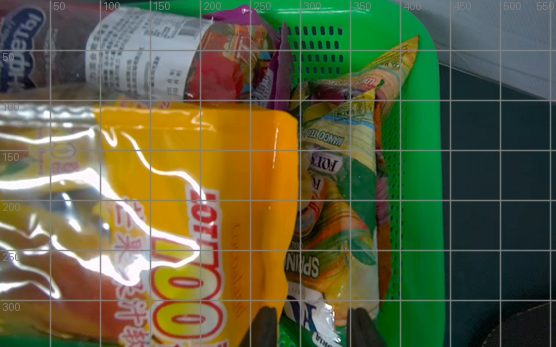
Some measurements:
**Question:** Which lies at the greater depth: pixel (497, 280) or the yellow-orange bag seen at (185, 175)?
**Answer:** pixel (497, 280)

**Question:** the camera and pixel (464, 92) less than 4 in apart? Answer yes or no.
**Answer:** No.

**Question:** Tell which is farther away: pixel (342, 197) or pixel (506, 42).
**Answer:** pixel (506, 42)

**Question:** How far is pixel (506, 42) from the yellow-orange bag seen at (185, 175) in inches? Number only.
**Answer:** 12.3

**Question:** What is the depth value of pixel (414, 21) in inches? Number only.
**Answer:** 6.9

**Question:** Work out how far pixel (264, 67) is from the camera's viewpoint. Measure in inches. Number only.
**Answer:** 7.0

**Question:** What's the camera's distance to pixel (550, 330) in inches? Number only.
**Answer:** 6.5

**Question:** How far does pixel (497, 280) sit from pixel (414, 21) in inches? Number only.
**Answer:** 7.8

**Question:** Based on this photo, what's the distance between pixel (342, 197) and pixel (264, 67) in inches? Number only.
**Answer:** 3.9

